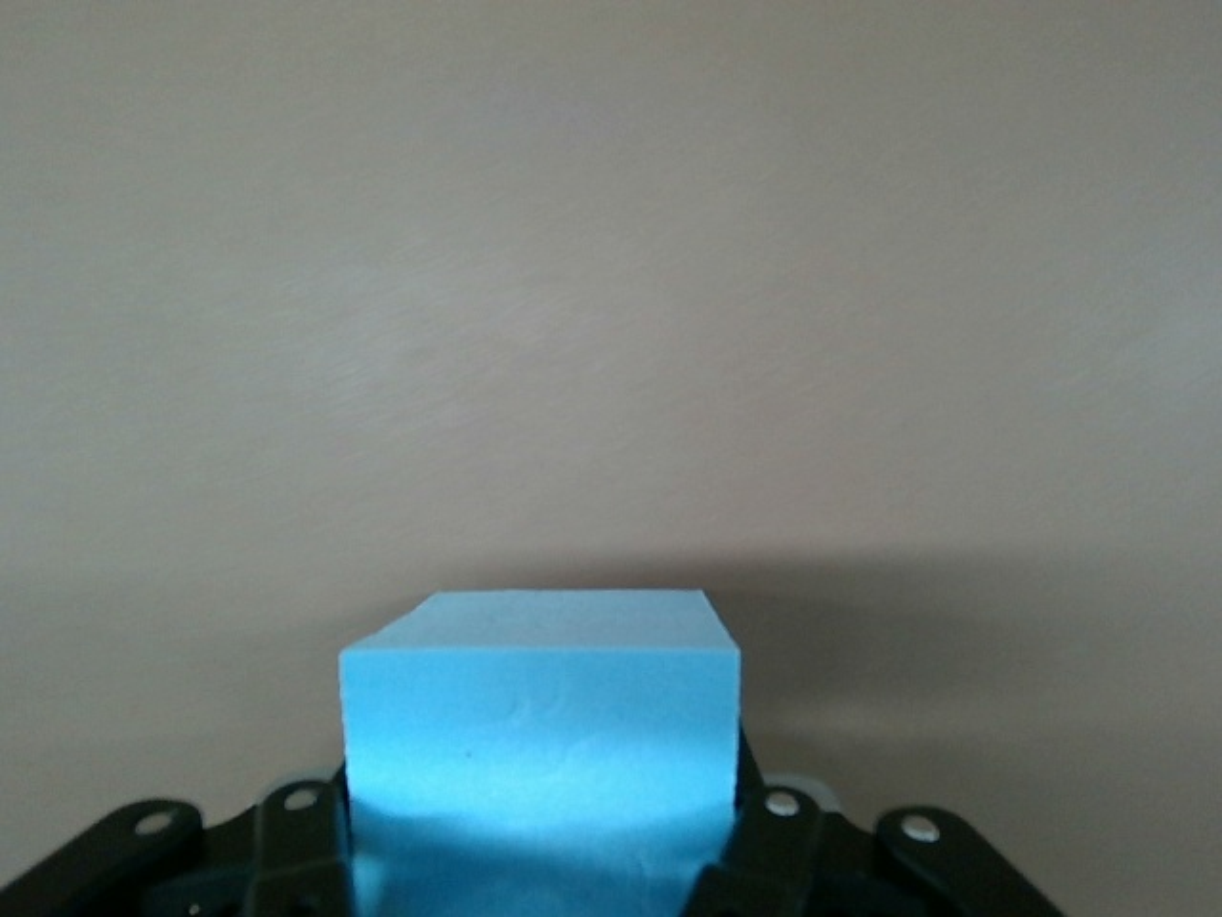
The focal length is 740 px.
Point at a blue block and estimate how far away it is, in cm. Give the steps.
Position in the image: (541, 740)
Edge pixels: (346, 753), (736, 753)
Apparent size = 736 - 346 = 390 px
True size ≈ 5.9 cm
Distance = focal length · true size / apparent size = 740 · 5.9 / 390 = 11.2 cm
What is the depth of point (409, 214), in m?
0.178
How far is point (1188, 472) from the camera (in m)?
0.174
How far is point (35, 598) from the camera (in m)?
0.180
